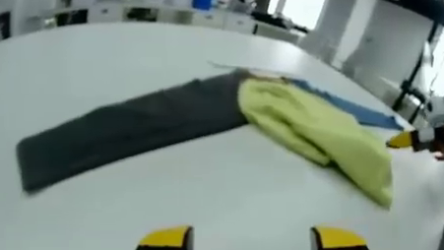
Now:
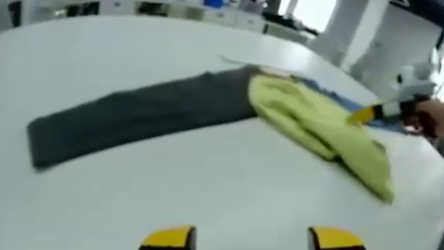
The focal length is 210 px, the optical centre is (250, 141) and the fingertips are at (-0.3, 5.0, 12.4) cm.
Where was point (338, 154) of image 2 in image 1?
[332, 159]
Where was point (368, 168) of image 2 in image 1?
[365, 173]
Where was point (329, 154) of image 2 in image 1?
[323, 159]
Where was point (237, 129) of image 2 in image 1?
[229, 138]
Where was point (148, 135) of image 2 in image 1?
[138, 150]
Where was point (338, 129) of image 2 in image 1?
[332, 133]
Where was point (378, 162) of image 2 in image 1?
[375, 167]
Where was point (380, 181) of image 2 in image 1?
[377, 187]
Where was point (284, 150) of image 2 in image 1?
[277, 157]
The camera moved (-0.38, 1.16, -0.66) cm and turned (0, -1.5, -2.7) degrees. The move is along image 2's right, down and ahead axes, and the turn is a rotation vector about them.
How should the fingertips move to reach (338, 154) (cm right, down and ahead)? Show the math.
In image 1: (332, 159)
Lens distortion: small
Without the rotation = (332, 159) rotated by (0, 1.5, 2.7) degrees = (337, 163)
Shift in y = 163 - 154 = 9 px, too small to triangulate
Depth by eye: about 28.7 cm
Right of the camera: about 12.8 cm
Down from the camera: about 1.8 cm
Offset = (right, down, depth) - fingertips = (12.8, 1.8, 28.7) - (-0.3, 5.0, 12.4) = (13.1, -3.2, 16.3) cm
If I closed now, would that point be between the fingertips? no
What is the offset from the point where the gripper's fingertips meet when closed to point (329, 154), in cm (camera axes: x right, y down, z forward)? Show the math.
In image 1: (323, 159)
Lens distortion: small
Without the rotation = (323, 159) rotated by (0, 1.5, 2.7) degrees = (328, 163)
Shift in y = 163 - 154 = 9 px, too small to triangulate
Depth by eye: about 28.5 cm
Right of the camera: about 11.3 cm
Down from the camera: about 1.8 cm
Offset = (right, down, depth) - fingertips = (11.3, 1.8, 28.5) - (-0.3, 5.0, 12.4) = (11.6, -3.2, 16.1) cm
If I closed now, would that point be between the fingertips? no
